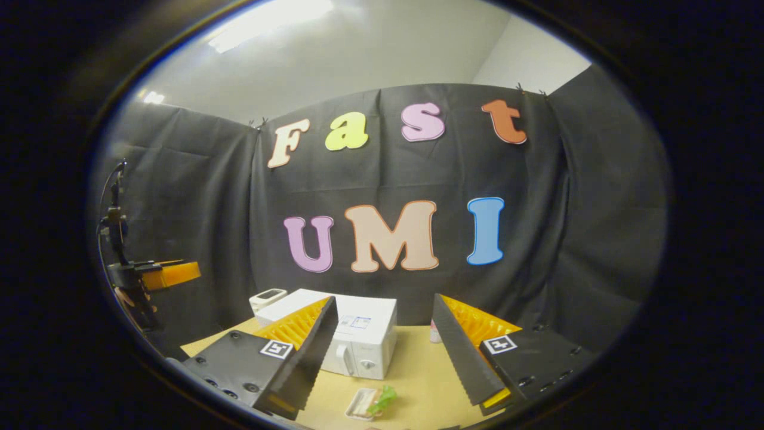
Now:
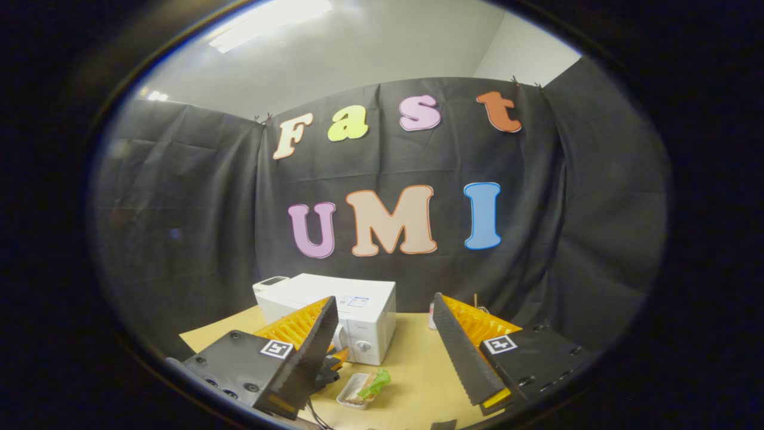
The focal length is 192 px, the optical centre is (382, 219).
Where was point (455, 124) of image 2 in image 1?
[459, 135]
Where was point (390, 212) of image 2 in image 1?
[391, 228]
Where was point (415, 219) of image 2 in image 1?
[417, 235]
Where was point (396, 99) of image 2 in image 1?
[398, 106]
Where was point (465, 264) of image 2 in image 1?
[467, 279]
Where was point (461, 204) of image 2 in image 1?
[464, 220]
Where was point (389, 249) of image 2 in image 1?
[389, 266]
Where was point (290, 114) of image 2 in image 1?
[286, 119]
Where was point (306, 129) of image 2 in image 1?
[302, 136]
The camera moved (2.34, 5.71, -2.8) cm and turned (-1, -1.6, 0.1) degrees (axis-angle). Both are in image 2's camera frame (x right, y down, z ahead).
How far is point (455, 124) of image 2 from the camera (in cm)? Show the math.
In image 1: (459, 135)
Lens distortion: too large to triangulate
Depth by eye ≈ 69.1 cm
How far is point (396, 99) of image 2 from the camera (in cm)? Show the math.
In image 1: (398, 106)
Lens distortion: too large to triangulate
Depth by eye ≈ 76.7 cm
